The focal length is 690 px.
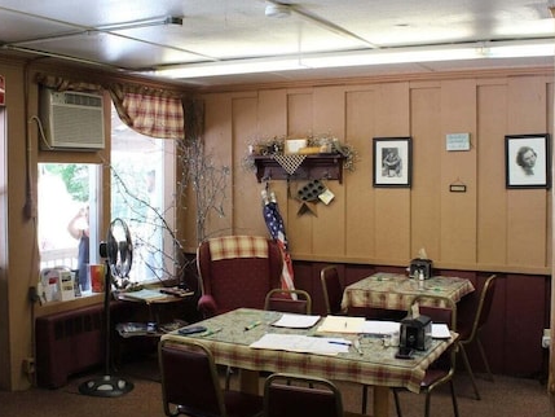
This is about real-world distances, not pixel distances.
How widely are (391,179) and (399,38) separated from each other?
1772 millimetres

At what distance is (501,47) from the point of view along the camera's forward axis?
463 cm

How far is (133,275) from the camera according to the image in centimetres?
662

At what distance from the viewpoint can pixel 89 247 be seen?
6125 millimetres

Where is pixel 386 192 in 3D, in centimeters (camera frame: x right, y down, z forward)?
(99, -15, 628)

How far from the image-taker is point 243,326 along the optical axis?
13.6ft

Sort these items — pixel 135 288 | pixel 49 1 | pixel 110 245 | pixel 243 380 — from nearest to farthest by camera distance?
pixel 49 1 → pixel 243 380 → pixel 110 245 → pixel 135 288

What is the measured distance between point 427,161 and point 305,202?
122 centimetres

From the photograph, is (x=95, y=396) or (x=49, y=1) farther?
(x=95, y=396)

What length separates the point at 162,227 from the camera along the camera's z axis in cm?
688

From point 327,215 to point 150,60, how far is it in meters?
2.18

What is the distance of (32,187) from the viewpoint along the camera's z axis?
213 inches

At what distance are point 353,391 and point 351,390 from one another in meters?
0.03

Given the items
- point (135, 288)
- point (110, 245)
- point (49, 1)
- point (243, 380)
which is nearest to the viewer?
point (49, 1)

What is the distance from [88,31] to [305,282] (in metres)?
3.25

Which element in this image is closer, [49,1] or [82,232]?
[49,1]

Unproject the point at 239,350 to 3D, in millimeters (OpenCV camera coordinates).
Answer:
(-198, 750, 3668)

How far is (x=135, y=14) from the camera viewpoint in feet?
12.9

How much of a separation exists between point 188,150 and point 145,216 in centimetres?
79

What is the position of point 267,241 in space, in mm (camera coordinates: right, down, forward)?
(-96, 307, 6449)

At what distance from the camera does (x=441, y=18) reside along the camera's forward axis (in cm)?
410

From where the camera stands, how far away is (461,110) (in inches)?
234
